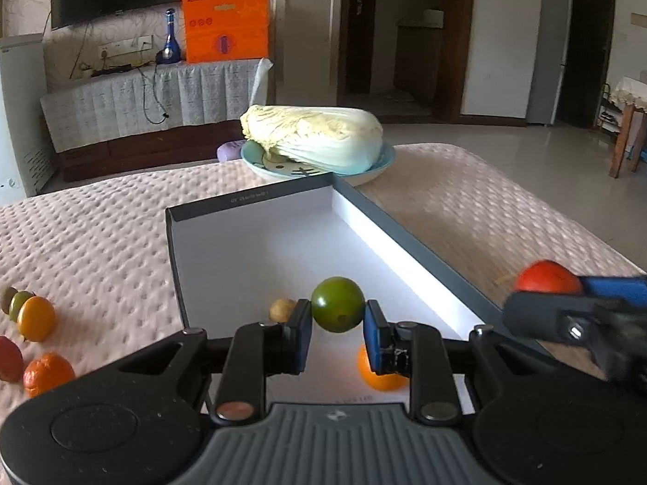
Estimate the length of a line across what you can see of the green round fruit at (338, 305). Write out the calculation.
Actual size ~ 2.5 cm
Edges: (338, 276), (338, 333)
Size in pixels = 333 - 276 = 57 px
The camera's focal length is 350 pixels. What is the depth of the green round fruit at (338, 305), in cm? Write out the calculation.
Depth = focal length * actual size / size in pixels = 350 * 2.5 / 57 = 15.4 cm
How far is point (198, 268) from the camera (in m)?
0.276
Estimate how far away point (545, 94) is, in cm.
266.6
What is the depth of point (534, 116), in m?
2.772
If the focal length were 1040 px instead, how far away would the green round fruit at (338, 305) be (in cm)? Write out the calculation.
Depth = focal length * actual size / size in pixels = 1040 * 2.5 / 57 = 45.6 cm
